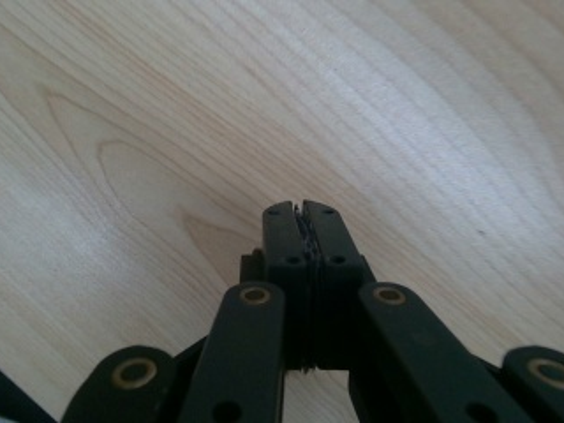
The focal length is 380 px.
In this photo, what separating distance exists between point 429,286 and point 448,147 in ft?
0.166

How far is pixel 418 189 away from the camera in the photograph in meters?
0.139

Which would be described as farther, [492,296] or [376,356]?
[492,296]

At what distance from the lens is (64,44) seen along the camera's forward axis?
5.45 inches

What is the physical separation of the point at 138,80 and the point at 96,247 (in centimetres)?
6.6

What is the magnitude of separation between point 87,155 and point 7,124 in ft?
0.111

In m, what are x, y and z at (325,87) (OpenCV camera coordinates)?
(0.015, -0.044, 0.136)

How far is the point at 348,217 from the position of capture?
0.461 feet

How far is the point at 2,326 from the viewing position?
0.150 meters

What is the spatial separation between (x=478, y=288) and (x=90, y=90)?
0.160 metres

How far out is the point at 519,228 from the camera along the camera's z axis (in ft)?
0.455

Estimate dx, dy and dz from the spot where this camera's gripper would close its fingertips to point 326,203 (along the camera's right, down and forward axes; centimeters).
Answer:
(1.2, -0.9, 2.8)

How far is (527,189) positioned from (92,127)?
0.523 ft

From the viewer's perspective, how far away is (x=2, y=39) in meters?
0.139

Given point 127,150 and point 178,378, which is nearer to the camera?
point 178,378

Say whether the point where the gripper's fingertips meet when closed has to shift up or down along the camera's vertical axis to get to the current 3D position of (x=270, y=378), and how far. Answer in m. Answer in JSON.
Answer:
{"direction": "down", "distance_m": 0.016}

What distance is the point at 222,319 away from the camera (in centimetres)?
6.5

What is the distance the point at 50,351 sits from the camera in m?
0.150

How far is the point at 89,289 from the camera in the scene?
0.482 feet

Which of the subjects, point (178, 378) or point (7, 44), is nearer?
point (178, 378)

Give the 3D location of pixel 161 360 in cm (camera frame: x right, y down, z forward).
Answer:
(-1.8, 2.2, 5.7)

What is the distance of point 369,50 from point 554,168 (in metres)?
0.076

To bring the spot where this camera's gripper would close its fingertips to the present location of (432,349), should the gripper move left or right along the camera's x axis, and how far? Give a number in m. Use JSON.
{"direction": "right", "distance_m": 0.018}

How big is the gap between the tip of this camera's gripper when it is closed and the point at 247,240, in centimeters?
3.5

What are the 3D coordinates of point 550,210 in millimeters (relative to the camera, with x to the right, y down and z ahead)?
(94, 0, 138)
